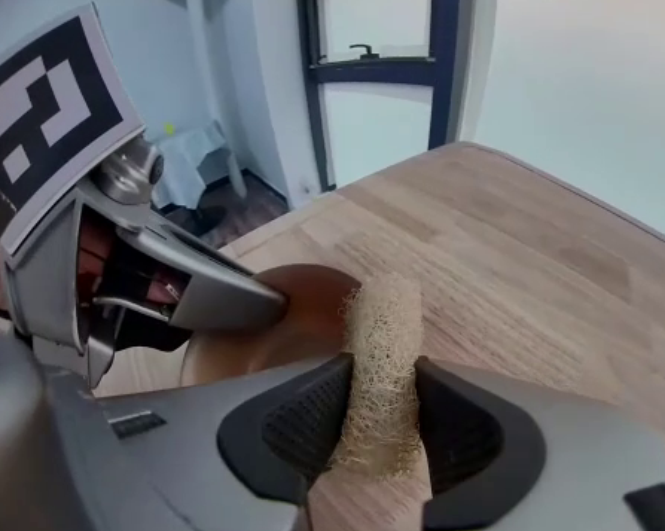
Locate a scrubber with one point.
(x=384, y=347)
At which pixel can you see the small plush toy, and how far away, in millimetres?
no small plush toy in this image
